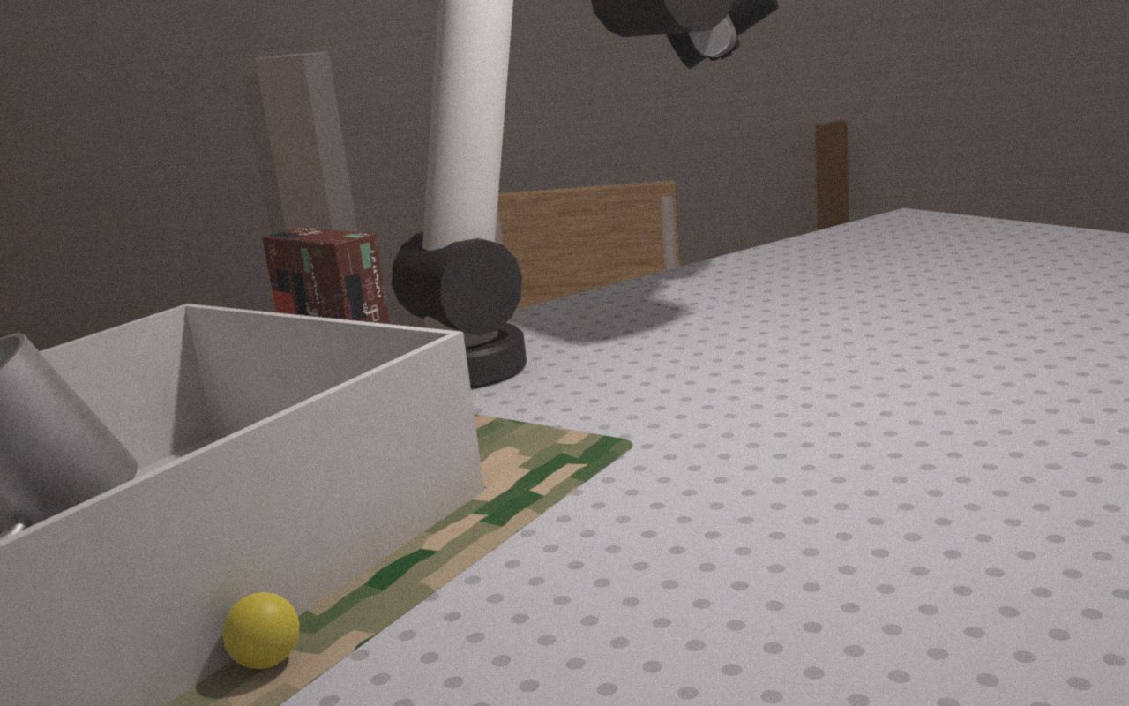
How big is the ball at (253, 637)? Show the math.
True size ≈ 3.9 cm
Endpoints: (233, 658), (288, 603)
Size in pixels = √((288 − 233)² + (658 − 603)²) = 78 px
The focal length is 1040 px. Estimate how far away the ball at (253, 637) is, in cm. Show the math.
Distance = focal length × true size ÷ size in pixels = 1040 × 3.9 ÷ 78 = 52.0 cm
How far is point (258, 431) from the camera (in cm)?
57.3
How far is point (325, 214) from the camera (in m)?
3.225
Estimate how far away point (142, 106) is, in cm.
394.5
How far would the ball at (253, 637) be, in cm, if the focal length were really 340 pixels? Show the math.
Distance = focal length × true size ÷ size in pixels = 340 × 3.9 ÷ 78 = 17.0 cm
